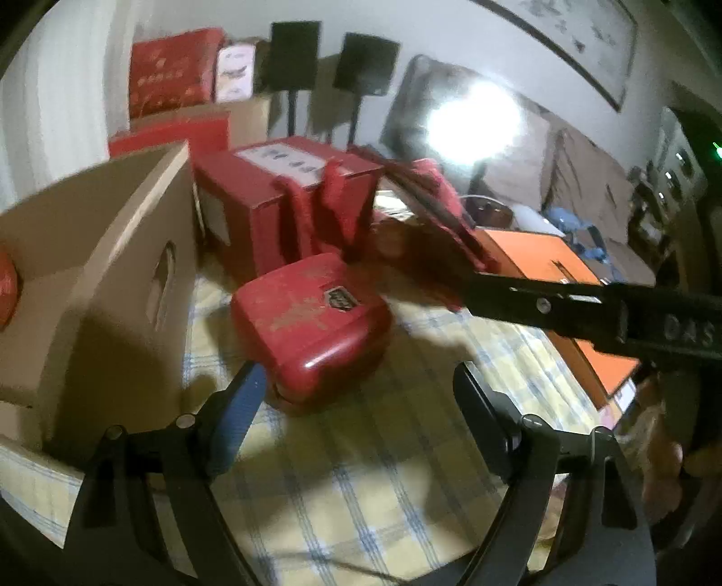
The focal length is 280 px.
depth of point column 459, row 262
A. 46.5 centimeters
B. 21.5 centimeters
B.

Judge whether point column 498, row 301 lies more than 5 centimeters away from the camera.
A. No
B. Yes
B.

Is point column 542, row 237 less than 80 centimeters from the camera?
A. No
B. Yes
B.

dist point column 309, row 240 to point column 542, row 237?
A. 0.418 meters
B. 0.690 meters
A.

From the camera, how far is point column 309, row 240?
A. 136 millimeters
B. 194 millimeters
B.

